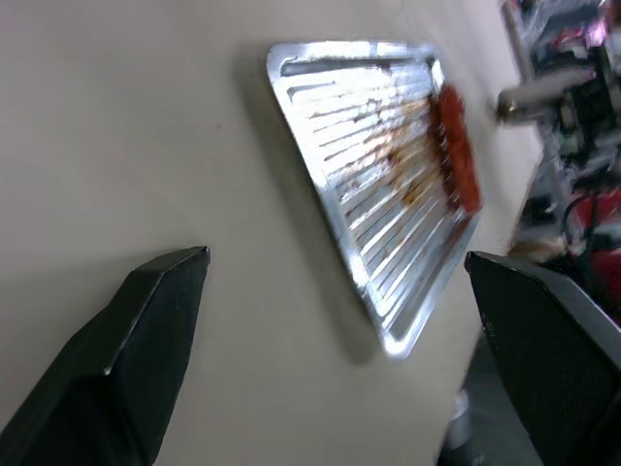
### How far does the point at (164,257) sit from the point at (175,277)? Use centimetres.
Somewhere around 0.8 centimetres.

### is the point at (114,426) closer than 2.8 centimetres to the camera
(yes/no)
No.

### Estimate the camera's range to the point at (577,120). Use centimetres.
32.7 centimetres from the camera.

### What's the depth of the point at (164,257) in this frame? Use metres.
0.084 metres.

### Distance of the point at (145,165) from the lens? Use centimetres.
Somewhere near 9.7 centimetres.

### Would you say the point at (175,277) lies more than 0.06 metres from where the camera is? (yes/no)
Yes.

